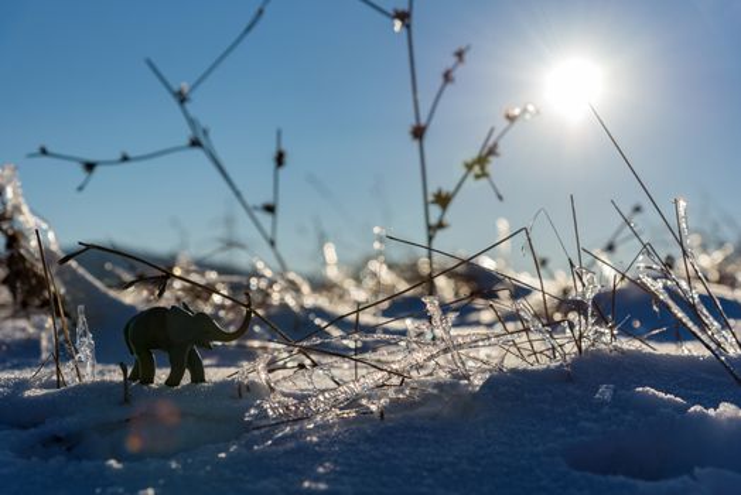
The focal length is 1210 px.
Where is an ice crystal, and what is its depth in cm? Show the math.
Position in the image: (85, 347)
Edges: (81, 304), (88, 381)
Size in the image = √((88 - 81)² + (381 - 304)²) = 77 px
True size ≈ 3.9 cm
Distance from the camera = focal length · true size / size in the image = 1210 · 3.9 / 77 = 61.3 cm
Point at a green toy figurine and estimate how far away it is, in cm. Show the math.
Position in the image: (176, 341)
Edges: (130, 351), (249, 323)
Size in the image = √((249 - 130)² + (351 - 323)²) = 122 px
True size ≈ 5.7 cm
Distance from the camera = focal length · true size / size in the image = 1210 · 5.7 / 122 = 56.5 cm
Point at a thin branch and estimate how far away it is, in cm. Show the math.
Position in the image: (174, 276)
Edges: (81, 242), (290, 338)
Size in the image = √((290 - 81)² + (338 - 242)²) = 230 px
True size ≈ 10.3 cm
Distance from the camera = focal length · true size / size in the image = 1210 · 10.3 / 230 = 54.2 cm
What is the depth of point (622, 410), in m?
0.49
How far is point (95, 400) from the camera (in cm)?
52.9
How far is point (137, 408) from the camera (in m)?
0.52
